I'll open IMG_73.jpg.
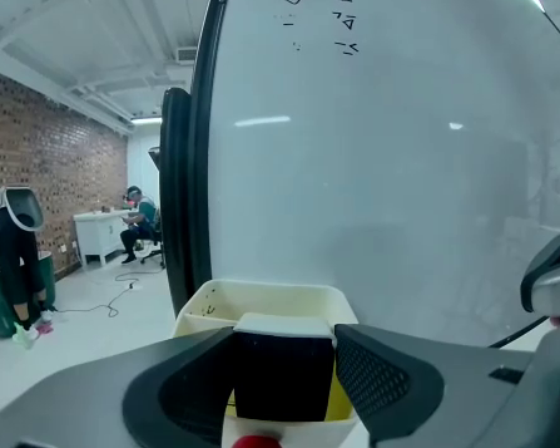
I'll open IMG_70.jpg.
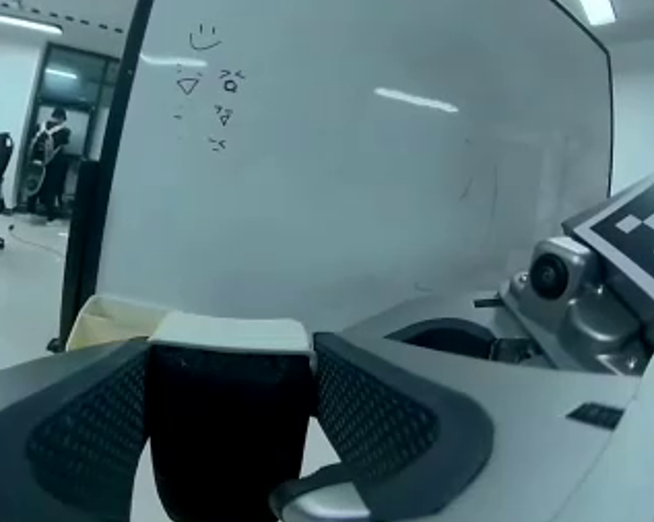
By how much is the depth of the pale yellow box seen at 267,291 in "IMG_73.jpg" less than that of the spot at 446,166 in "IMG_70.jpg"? 32.7 centimetres.
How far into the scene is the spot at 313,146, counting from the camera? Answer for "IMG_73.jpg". 14.7 centimetres.
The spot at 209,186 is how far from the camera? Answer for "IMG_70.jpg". 34.8 centimetres.
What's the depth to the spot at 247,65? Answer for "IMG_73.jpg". 13.8 centimetres.
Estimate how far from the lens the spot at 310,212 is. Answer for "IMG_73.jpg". 15.6 centimetres.
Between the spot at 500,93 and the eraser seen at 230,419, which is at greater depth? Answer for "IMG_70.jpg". The spot at 500,93.
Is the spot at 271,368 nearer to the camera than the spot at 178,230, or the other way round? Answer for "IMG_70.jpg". The spot at 271,368.
